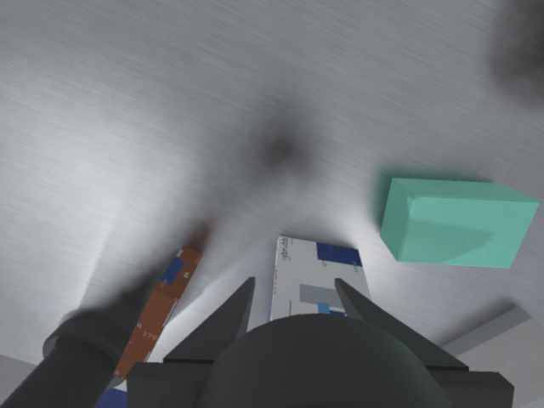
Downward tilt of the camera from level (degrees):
68
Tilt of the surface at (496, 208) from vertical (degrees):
90
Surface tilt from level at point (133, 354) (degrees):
0
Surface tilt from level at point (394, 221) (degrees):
90
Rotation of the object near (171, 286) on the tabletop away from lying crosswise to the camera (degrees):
61
